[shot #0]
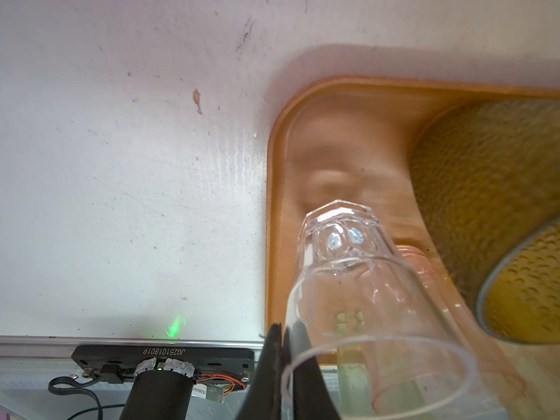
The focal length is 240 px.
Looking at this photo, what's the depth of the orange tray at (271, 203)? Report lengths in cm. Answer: ~14.4 centimetres
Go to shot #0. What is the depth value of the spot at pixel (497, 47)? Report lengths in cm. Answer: ~10.2 centimetres
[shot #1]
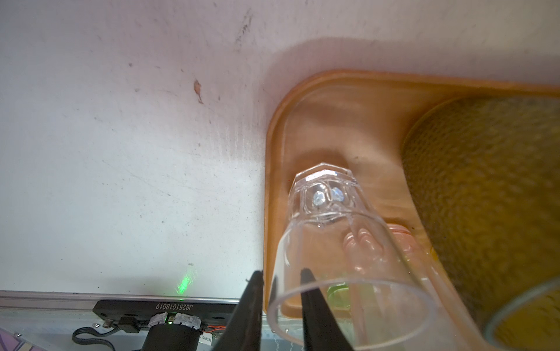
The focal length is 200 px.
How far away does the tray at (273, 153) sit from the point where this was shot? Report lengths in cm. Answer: ~11.4 centimetres
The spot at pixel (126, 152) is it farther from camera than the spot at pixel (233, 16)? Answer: yes
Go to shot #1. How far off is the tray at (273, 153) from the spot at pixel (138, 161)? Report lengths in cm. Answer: ~8.7 centimetres
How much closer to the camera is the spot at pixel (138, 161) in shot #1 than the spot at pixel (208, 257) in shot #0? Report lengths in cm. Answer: 5.8 centimetres
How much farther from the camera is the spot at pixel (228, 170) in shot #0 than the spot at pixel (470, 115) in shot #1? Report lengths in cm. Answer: 6.0 centimetres
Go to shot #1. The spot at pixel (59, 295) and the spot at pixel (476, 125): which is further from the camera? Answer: the spot at pixel (59, 295)
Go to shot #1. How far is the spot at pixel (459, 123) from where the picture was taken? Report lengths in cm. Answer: ~8.2 centimetres
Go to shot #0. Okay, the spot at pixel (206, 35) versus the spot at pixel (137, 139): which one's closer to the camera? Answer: the spot at pixel (206, 35)
